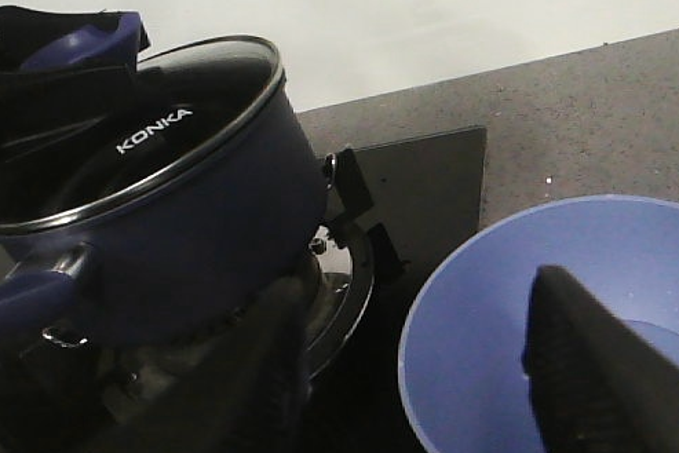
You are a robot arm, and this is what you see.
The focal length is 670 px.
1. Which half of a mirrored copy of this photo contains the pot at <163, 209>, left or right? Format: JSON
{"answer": "right"}
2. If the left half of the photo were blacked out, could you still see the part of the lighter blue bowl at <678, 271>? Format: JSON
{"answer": "yes"}
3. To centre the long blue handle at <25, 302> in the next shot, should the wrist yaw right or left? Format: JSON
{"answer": "left"}
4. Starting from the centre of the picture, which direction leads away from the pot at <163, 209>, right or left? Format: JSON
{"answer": "right"}
